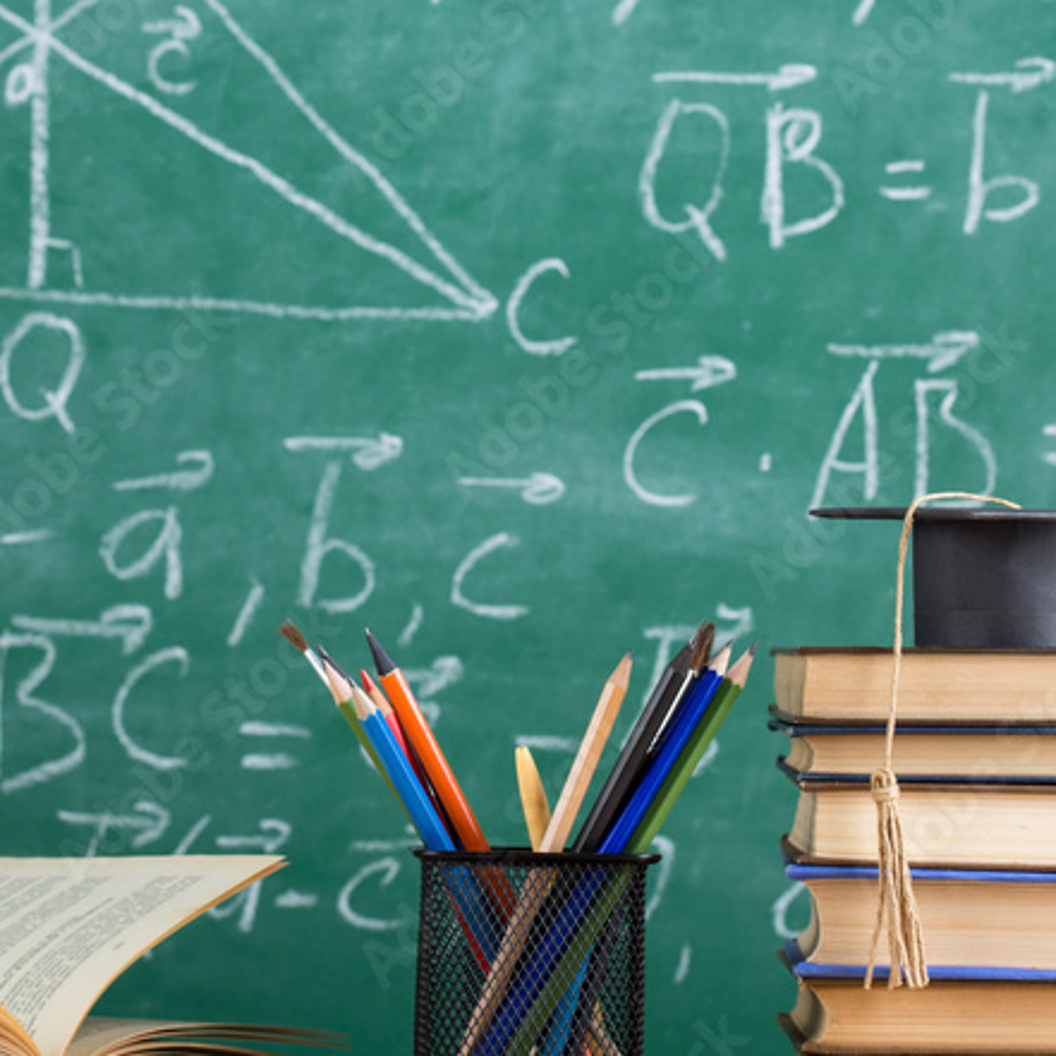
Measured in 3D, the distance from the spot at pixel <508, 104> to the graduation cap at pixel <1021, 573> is 0.46 metres.
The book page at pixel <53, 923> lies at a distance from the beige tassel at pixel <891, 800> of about 0.30 metres.
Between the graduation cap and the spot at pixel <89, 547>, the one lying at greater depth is the spot at pixel <89, 547>.
